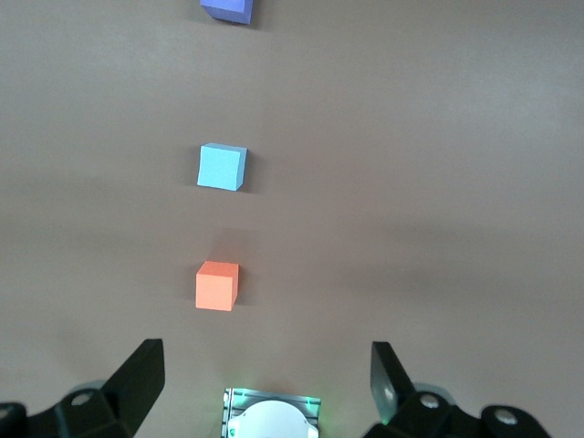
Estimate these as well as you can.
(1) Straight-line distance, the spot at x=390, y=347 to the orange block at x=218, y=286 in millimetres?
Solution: 476 mm
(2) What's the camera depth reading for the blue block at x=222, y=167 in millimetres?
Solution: 523 mm
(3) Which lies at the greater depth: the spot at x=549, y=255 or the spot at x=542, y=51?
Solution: the spot at x=549, y=255
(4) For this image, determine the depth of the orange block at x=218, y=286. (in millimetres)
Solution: 583 mm
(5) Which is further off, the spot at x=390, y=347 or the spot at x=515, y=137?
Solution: the spot at x=515, y=137
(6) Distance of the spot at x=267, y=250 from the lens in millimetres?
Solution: 626 mm
